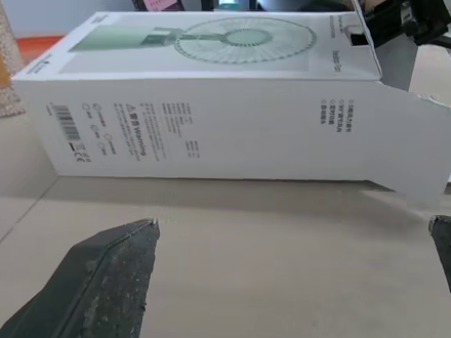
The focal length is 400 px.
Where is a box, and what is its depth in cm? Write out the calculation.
Position in the image: (226, 95)
Edge pixels: (12, 80), (449, 109)
Apparent size = √((449 − 12)² + (109 − 80)²) = 438 px
Real size ≈ 28.1 cm
Distance = focal length × real size / apparent size = 400 × 28.1 / 438 = 25.7 cm
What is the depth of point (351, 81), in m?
0.251
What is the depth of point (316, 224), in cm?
27.0
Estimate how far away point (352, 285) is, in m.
0.230
